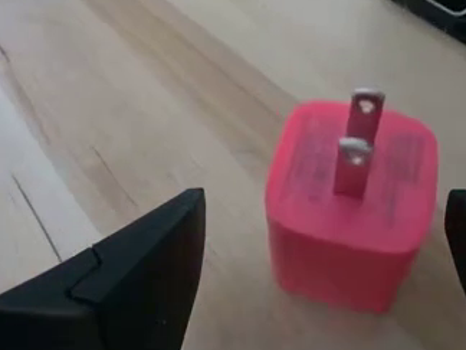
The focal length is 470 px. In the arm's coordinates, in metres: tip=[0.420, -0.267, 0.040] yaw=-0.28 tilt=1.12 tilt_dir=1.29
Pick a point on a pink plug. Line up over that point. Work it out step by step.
Pink plug: at (353, 203)
Spot straight below the gripper: (329, 209)
Offset right in the image ≈ 0.005 m
Offset up in the image ≈ -0.003 m
Image right, in the arm's axes = (cos(yaw), sin(yaw)) = (cos(-0.28), sin(-0.28)) = (0.961, -0.276)
Image up, in the arm's axes = (-sin(yaw), cos(yaw)) = (0.276, 0.961)
Move = offset right × image right + offset up × image up = 0.005 × (0.961, -0.276) + (-0.003) × (0.276, 0.961) = (0.004, -0.004) m
Goal = tip + move = (0.420, -0.267) + (0.004, -0.004) = (0.424, -0.271) m
Distance to move = √(0.004² + (-0.004)²) = 0.006 m
Already lined up (within 0.02 m)? 0.006 < 0.02, so yes
